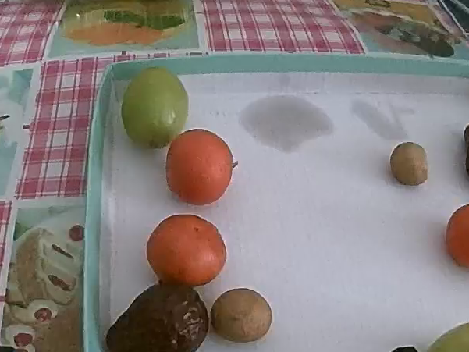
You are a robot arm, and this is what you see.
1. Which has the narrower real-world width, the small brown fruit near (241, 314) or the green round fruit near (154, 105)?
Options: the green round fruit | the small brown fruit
the small brown fruit
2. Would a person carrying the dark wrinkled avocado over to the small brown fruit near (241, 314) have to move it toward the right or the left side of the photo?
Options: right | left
right
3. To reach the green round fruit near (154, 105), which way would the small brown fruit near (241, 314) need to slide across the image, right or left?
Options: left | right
left
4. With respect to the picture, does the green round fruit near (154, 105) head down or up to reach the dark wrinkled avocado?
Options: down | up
down
